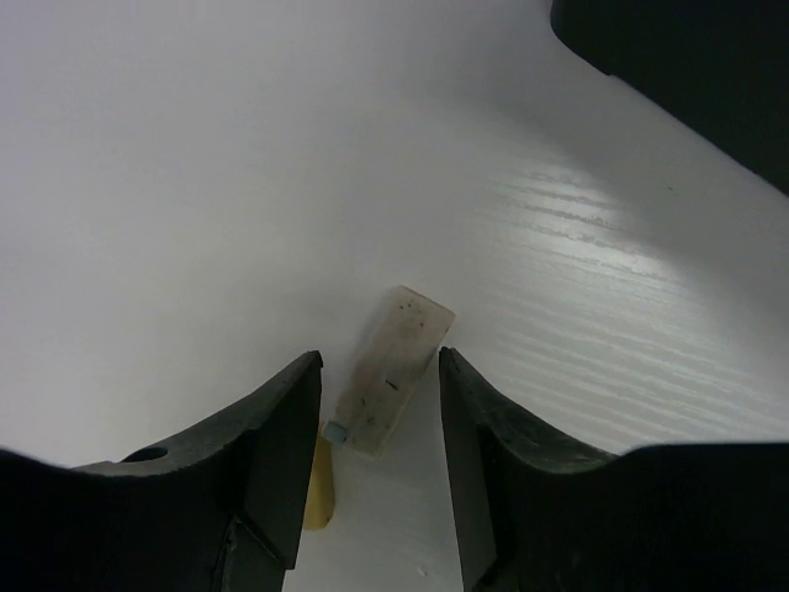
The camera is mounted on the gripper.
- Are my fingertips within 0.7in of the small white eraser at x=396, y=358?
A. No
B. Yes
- B
